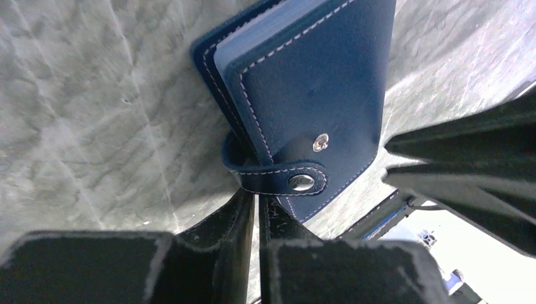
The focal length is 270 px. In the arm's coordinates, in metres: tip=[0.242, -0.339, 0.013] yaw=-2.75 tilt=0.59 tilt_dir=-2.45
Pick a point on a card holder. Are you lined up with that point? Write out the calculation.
Card holder: at (296, 82)
Where the gripper would land: (253, 182)
Gap right in the image: about 0.000 m
Gap up in the image: about 0.074 m
Image right, in the arm's axes = (cos(yaw), sin(yaw)) = (cos(-2.75), sin(-2.75)) = (-0.924, -0.382)
Image up, in the arm's axes = (-sin(yaw), cos(yaw)) = (0.382, -0.924)
Move = gap right * image right + gap up * image up = 0.000 * (-0.924, -0.382) + 0.074 * (0.382, -0.924) = (0.028, -0.068) m
New position = tip + move = (0.242, -0.339) + (0.028, -0.068) = (0.270, -0.407) m
Length of the move = sqrt(0.028^2 + (-0.068)^2) = 0.074 m
Lined up (within 0.02 m)? 0.074 >= 0.02, so no
